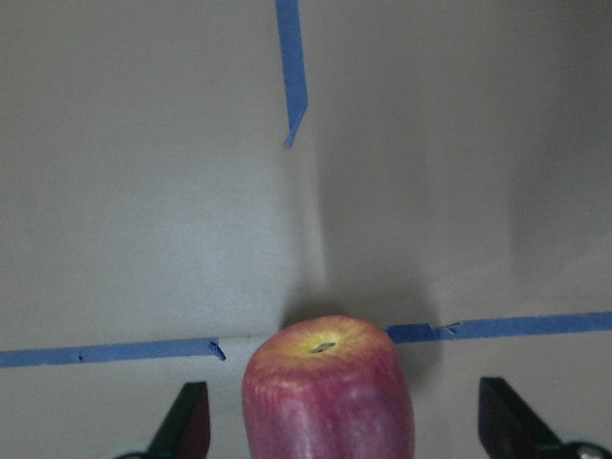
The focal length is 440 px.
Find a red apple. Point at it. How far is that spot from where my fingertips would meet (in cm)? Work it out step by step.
Where the fingertips would meet: pixel (340, 389), depth ≈ 16.0 cm
Red apple: pixel (327, 392), depth ≈ 16.8 cm
Ahead = object depth − fingertip depth = 16.8 − 16.0 = 0.8 cm
Right of the fingertips ≈ -0.4 cm
Down from the fingertips ≈ 0.4 cm
Total distance = √(ahead² + right² + down²) = √(0.8² + (-0.4)² + 0.4²) = 1.0 cm
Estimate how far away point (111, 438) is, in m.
0.257
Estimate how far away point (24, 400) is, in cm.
25.7
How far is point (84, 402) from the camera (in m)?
0.253
